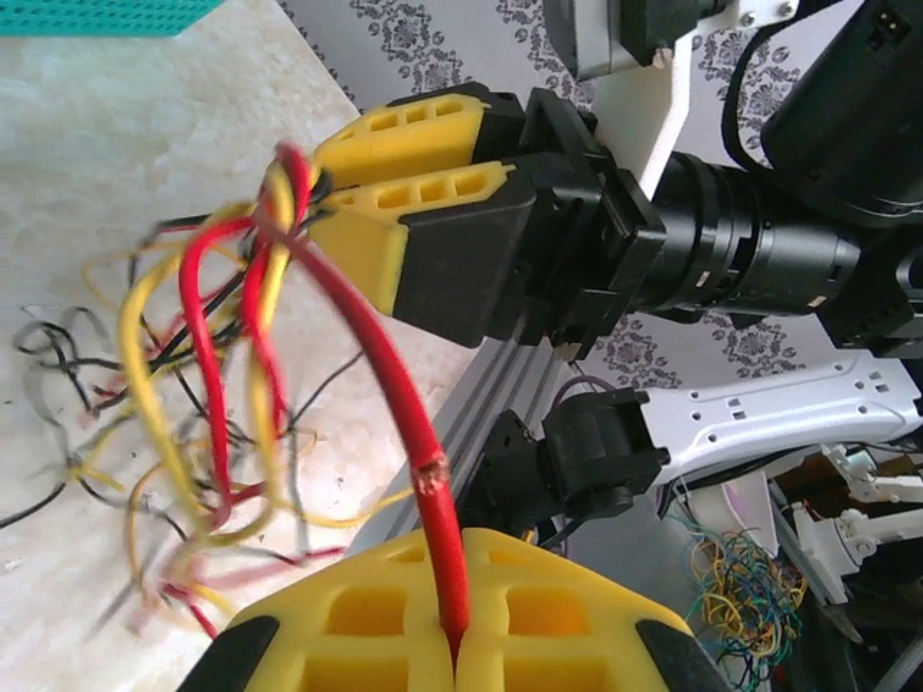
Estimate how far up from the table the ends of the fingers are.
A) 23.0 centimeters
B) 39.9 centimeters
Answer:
A) 23.0 centimeters
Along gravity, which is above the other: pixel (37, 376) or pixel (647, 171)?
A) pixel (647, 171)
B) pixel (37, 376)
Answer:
A) pixel (647, 171)
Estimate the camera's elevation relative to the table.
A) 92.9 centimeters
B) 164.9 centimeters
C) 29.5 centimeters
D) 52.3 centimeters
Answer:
C) 29.5 centimeters
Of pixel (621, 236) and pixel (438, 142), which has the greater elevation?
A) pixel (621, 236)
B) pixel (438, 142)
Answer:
A) pixel (621, 236)
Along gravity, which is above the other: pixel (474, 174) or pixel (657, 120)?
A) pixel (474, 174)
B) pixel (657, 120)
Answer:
B) pixel (657, 120)
